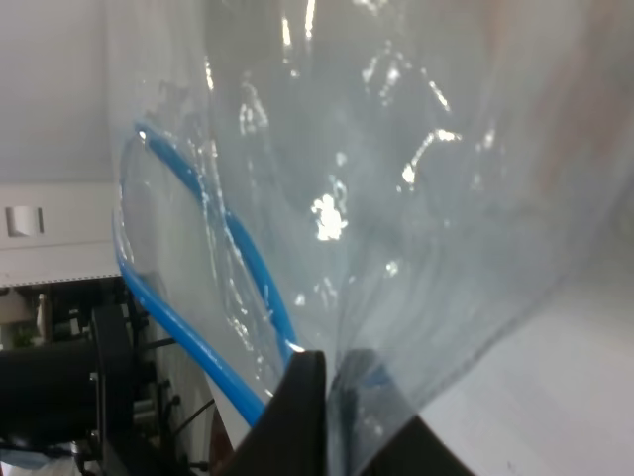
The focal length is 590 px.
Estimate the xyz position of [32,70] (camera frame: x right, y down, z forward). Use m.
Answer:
(-0.398, -0.241, 0.849)

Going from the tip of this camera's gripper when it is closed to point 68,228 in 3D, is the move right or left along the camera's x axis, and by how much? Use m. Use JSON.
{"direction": "left", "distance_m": 0.662}

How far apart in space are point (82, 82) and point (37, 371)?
49.7 cm

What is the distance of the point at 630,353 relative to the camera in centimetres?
13.0

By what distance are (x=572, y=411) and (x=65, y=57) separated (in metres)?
0.892

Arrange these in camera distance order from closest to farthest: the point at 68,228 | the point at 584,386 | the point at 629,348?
the point at 584,386
the point at 629,348
the point at 68,228

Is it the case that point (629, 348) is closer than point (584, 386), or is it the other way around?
point (584, 386)

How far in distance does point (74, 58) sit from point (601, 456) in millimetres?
901

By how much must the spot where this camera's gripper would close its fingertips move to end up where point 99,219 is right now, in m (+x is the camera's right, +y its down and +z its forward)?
(-0.582, -0.091, 1.490)

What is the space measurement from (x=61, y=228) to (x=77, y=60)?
84.6cm

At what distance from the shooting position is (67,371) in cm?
55.6

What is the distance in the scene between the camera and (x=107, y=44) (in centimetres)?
84.0

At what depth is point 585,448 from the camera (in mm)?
102

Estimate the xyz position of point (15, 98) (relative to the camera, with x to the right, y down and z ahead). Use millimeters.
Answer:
(-432, -207, 868)

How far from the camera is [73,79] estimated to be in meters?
0.875

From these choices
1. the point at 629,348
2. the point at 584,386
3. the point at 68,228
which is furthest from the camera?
the point at 68,228

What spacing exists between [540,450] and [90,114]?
2.947 feet

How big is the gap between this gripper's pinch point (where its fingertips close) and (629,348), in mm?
65

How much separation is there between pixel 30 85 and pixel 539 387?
0.882 metres

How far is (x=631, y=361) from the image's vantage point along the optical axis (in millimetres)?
129

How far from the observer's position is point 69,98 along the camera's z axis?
893 mm

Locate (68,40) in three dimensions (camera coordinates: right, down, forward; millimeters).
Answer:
(-342, -280, 837)

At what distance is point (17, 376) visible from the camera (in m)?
0.527

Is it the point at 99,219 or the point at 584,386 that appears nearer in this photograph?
the point at 584,386

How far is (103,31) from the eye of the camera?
0.843 metres
